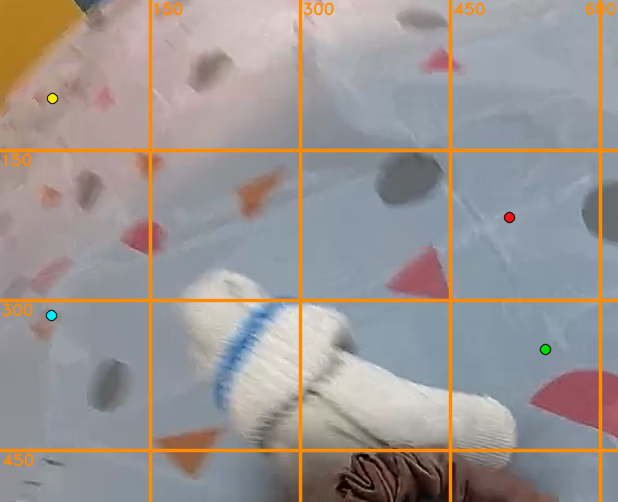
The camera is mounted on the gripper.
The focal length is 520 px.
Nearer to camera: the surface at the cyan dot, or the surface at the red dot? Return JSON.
{"value": "surface at the red dot"}
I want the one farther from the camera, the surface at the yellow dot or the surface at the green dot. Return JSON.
{"value": "surface at the yellow dot"}
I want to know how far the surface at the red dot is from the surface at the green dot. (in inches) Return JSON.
{"value_in": 2.4}
